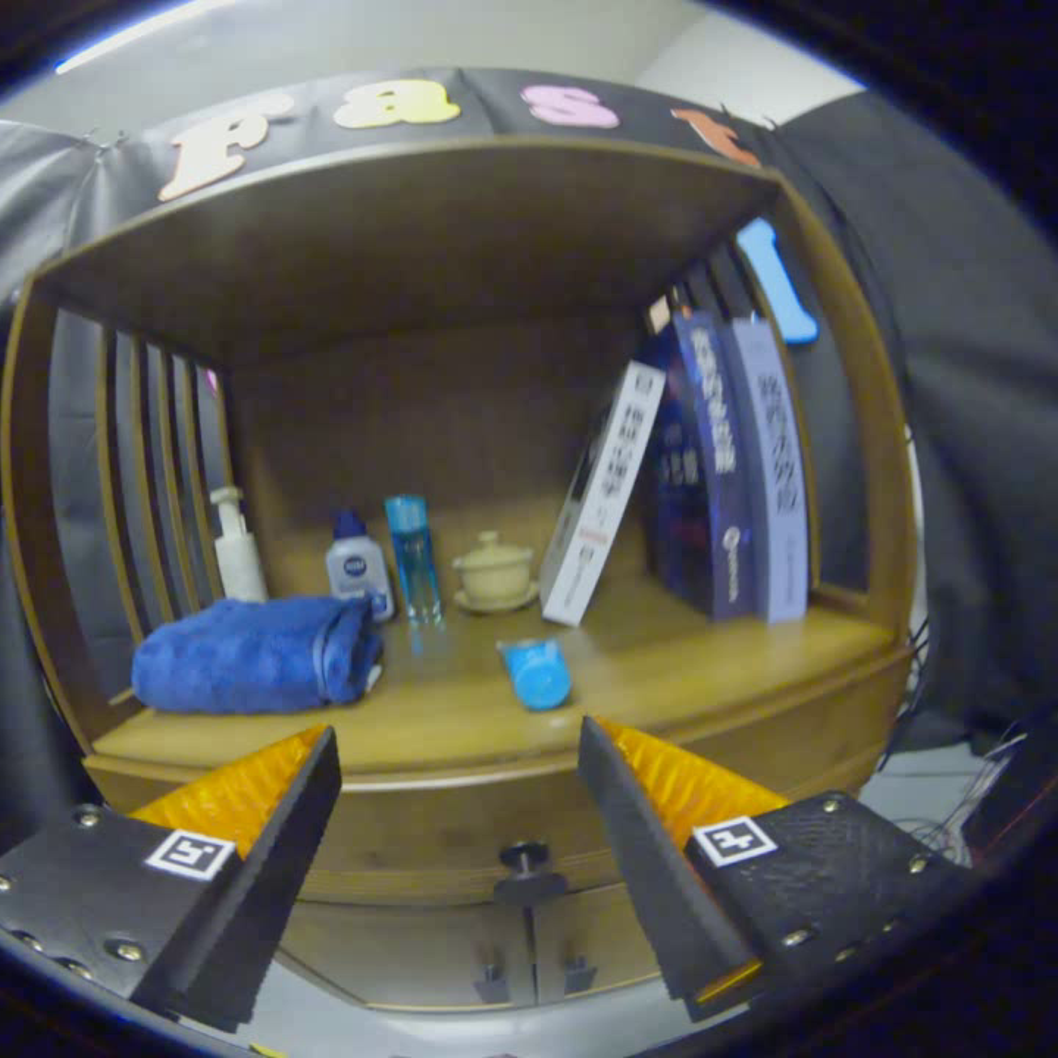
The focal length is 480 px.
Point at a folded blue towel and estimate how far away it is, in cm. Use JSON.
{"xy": [256, 657], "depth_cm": 27.4}
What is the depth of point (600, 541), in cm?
37.3
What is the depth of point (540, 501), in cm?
54.0
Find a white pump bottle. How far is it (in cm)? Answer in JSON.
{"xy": [237, 547], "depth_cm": 44.4}
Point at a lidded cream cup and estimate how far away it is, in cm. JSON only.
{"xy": [492, 572], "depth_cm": 44.1}
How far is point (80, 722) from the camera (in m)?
0.219
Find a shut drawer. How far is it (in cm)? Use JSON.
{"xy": [448, 845], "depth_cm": 20.5}
